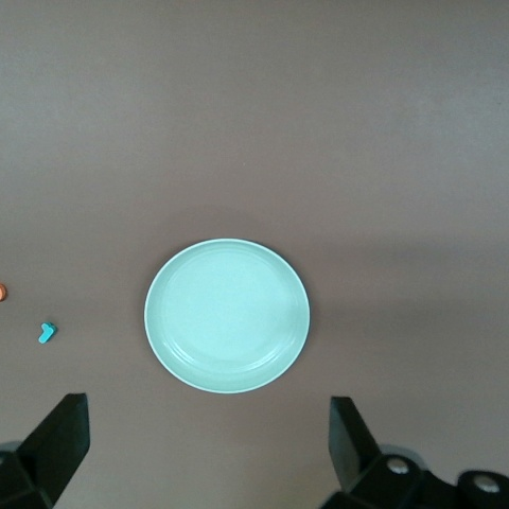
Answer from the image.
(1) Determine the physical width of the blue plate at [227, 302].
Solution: Something like 198 mm.
